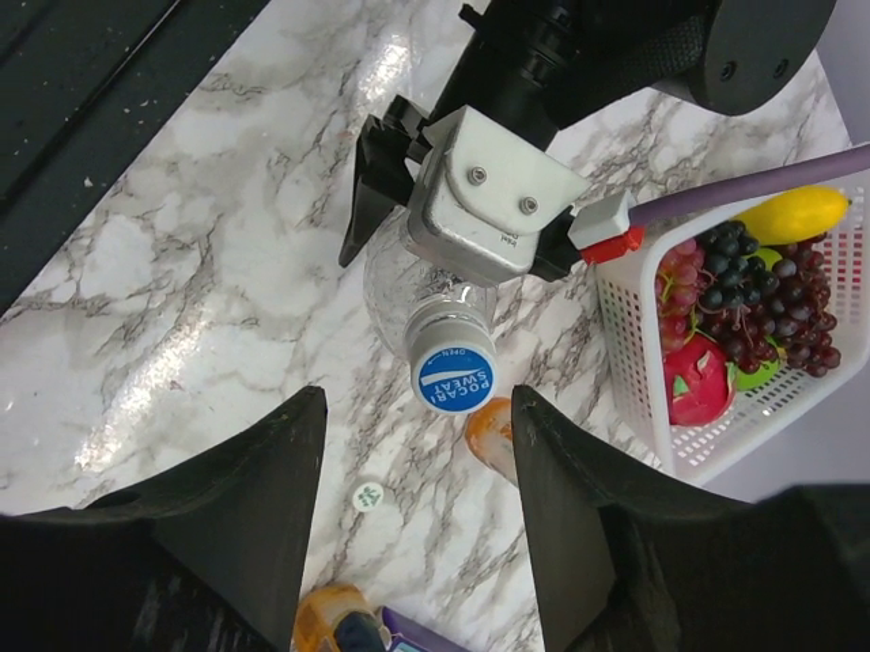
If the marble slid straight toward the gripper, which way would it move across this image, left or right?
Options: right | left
right
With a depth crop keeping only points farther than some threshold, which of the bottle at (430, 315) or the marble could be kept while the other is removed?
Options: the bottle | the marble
the marble
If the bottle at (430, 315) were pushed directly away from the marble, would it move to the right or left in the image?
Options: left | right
right
